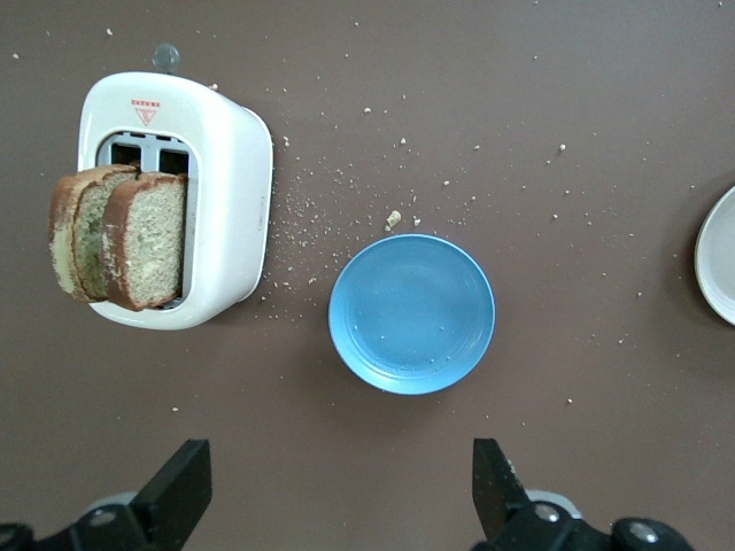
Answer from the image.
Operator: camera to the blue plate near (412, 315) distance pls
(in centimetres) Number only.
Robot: 55.1
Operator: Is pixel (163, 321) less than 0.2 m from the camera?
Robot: No.
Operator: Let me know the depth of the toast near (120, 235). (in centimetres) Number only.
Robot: 31.3
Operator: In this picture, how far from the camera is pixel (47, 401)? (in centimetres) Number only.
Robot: 59.0
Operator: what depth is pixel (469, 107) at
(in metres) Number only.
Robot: 0.510
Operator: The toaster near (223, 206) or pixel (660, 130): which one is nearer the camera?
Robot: toaster near (223, 206)
